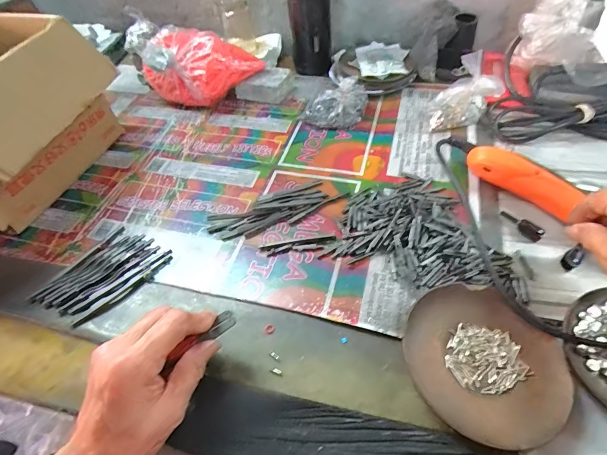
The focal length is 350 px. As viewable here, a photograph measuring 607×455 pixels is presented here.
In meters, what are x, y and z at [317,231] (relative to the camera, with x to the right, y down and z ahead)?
(0.015, 0.004, 0.365)

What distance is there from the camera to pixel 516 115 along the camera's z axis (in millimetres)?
458

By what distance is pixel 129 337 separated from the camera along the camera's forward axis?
0.730ft

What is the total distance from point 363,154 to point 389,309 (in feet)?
0.72

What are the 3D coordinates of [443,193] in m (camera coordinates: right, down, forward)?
(0.155, -0.038, 0.384)

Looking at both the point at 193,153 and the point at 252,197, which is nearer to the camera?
the point at 252,197

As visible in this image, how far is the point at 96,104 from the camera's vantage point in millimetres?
432

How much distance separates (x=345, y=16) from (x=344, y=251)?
0.44 meters

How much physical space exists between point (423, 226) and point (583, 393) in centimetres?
17.2

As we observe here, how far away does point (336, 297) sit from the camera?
0.31 metres

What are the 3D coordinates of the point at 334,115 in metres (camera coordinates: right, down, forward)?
(0.042, -0.152, 0.468)

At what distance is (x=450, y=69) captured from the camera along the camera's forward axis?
21.44 inches

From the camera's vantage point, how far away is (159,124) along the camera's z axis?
1.706 ft

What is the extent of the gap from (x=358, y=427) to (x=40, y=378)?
0.835 feet

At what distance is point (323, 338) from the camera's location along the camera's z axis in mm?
287

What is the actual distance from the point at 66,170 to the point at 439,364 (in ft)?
1.50

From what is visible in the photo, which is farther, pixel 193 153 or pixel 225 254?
pixel 193 153

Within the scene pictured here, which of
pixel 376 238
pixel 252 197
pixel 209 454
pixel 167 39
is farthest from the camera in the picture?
pixel 167 39

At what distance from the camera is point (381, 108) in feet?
1.65

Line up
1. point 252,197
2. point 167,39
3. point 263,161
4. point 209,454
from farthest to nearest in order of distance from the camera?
point 167,39 → point 263,161 → point 252,197 → point 209,454

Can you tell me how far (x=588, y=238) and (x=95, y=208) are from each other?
1.585 feet

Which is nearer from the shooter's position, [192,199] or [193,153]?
[192,199]

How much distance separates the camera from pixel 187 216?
15.50 inches
